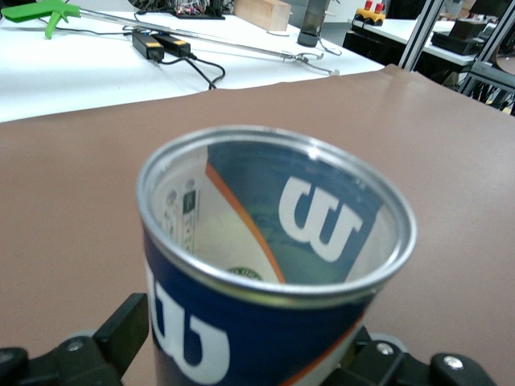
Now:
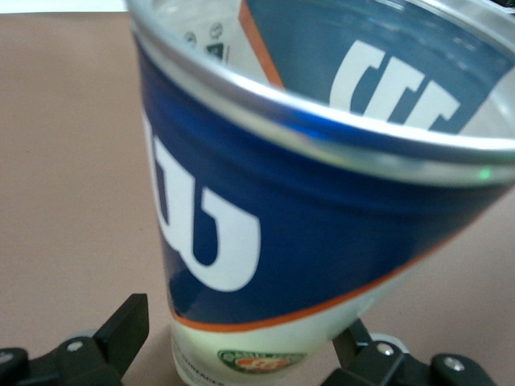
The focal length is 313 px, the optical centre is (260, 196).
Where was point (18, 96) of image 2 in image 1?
[15, 200]
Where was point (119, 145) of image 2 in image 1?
[110, 237]
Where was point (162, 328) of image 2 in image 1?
out of view
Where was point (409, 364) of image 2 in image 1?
on the gripper
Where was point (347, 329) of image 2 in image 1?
on the gripper
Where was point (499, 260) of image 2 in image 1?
[489, 312]
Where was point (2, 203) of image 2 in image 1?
out of view
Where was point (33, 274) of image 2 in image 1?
out of view
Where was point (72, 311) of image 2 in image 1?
out of view
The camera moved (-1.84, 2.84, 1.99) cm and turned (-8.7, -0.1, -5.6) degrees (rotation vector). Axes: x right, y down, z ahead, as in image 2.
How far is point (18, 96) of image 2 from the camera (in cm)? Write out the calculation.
Match in image 1: (15, 200)
Lens distortion: small
Without the rotation = (15, 200) rotated by (8.7, 0.1, 5.6) degrees = (15, 128)
Shift in y = 128 - 96 = 32 px
Pixels from centre = 128 - 196 = -68 px
Depth = (focal length * move down - pixels from centre * move ahead) / shift = (313 * 2.84 - (-68) * 1.99) / 32 = (888.92 - (-135.32)) / 32 = 1024.24 / 32 = 32.0 cm
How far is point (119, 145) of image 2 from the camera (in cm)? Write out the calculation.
Match in image 1: (110, 237)
Lens distortion: small
Without the rotation = (110, 237) rotated by (8.7, 0.1, 5.6) degrees = (110, 175)
Shift in y = 175 - 145 = 30 px
Pixels from centre = 175 - 196 = -21 px
Depth = (focal length * move down - pixels from centre * move ahead) / shift = (313 * 2.84 - (-21) * 1.99) / 30 = (888.92 - (-41.79)) / 30 = 930.71 / 30 = 31.0 cm
